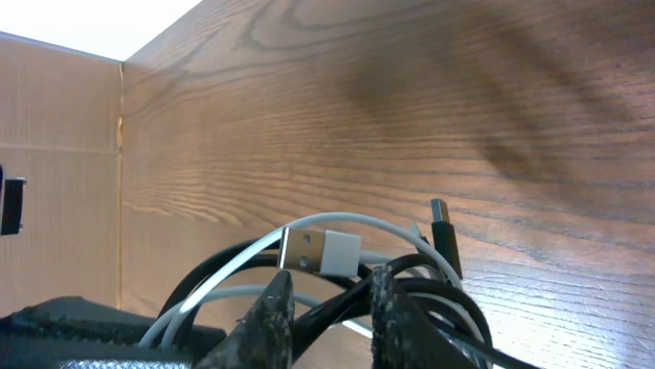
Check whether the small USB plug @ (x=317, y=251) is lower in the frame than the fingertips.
No.
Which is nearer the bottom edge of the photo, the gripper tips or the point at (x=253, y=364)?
The point at (x=253, y=364) is closer to the bottom edge than the gripper tips.
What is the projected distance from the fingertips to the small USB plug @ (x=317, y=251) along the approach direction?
18 mm or so.
